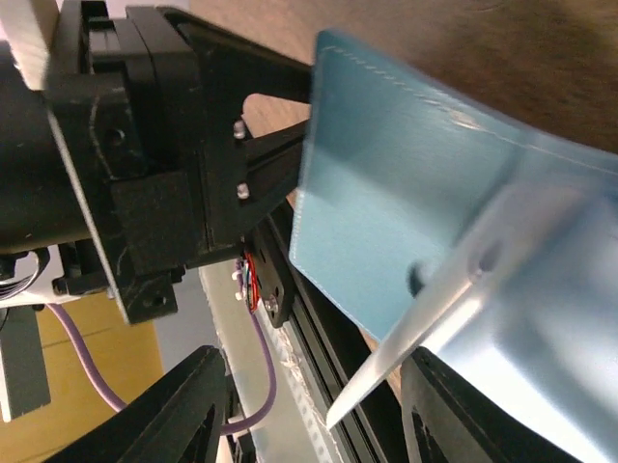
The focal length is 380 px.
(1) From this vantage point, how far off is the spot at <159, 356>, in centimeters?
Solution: 322 cm
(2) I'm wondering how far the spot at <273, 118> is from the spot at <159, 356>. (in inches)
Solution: 135 in
